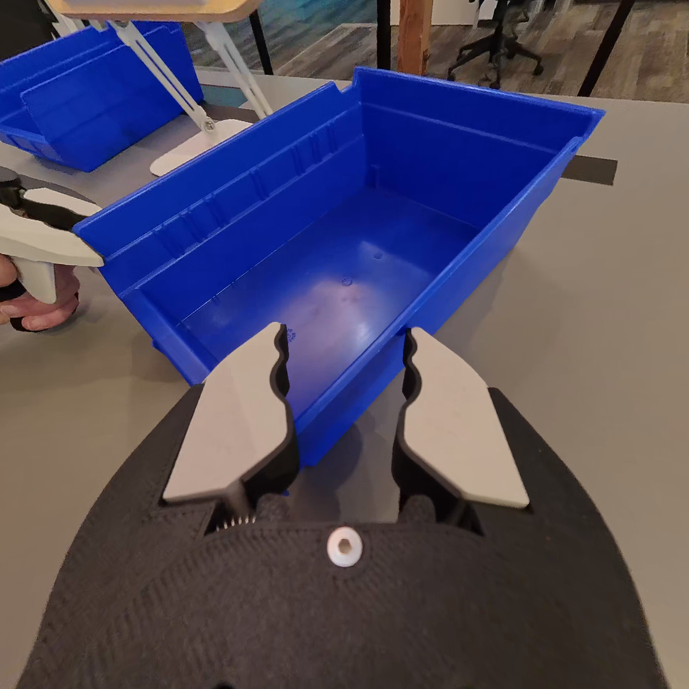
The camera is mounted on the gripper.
Prompt: Which is farther from the spot the photo was taken from, the spot at pixel column 70, row 295 or the spot at pixel column 61, row 210?
Response: The spot at pixel column 70, row 295

Prompt: What's the 3D distance the spot at pixel column 61, row 210 to the spot at pixel column 473, row 461 (centimetres)? Round it.
Response: 31 centimetres

Prompt: Which of these two is further from the camera: the spot at pixel column 671, row 213, the spot at pixel column 473, row 461?
Response: The spot at pixel column 671, row 213

Prompt: Order the spot at pixel column 509, row 329 and the spot at pixel column 145, row 487 by distance to the camera: which is closest?
Response: The spot at pixel column 145, row 487

Prompt: Distance of the spot at pixel column 70, row 295 relative to the spot at pixel column 145, row 487 (centimetres)? Round it.
Response: 29 centimetres

Prompt: Could you tell me how far apart the spot at pixel column 671, row 213 and the spot at pixel column 509, row 329 really are (centimetres)? Round it.
Response: 21 centimetres

Prompt: What's the camera depth reading for the spot at pixel column 124, row 168 (centimetres)? Round it.
Response: 45 centimetres

